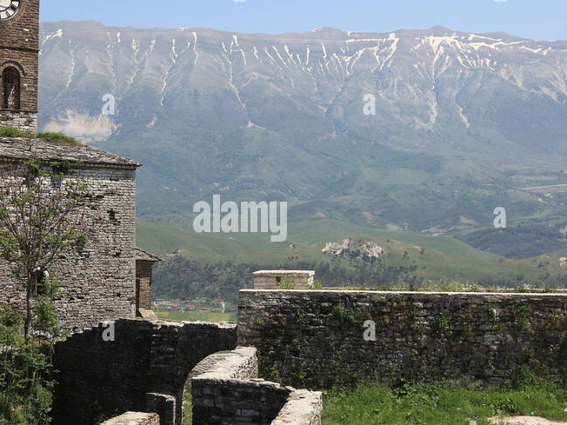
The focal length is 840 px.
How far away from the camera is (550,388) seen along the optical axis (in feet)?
55.1

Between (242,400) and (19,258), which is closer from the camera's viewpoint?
(242,400)

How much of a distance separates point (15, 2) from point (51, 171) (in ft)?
27.9

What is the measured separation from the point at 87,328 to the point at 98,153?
263 inches

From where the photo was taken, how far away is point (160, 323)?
84.4ft

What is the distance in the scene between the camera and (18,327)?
26310 mm

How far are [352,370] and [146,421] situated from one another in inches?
258

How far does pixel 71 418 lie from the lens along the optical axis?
26724mm

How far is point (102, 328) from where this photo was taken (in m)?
26.8

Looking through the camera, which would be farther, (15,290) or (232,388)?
(15,290)

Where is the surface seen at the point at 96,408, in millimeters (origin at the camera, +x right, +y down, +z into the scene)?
(-5962, 6225, 26249)

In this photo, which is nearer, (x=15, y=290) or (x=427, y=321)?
(x=427, y=321)

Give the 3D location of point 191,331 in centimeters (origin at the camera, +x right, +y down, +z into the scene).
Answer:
(-272, 354, 2473)

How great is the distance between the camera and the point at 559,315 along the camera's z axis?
1725 cm

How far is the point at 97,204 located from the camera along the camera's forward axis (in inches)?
1176

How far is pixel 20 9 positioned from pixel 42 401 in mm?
16574

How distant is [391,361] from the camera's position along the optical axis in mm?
17761

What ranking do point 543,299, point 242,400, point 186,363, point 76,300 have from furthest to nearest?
point 76,300
point 186,363
point 543,299
point 242,400

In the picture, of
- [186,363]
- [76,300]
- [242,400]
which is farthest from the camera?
[76,300]

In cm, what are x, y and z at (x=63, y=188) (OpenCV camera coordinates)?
(-759, -84, 2883)

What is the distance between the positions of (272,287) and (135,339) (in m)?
7.19

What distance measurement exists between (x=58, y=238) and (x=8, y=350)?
4372mm

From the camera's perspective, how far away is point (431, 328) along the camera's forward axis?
58.2 feet
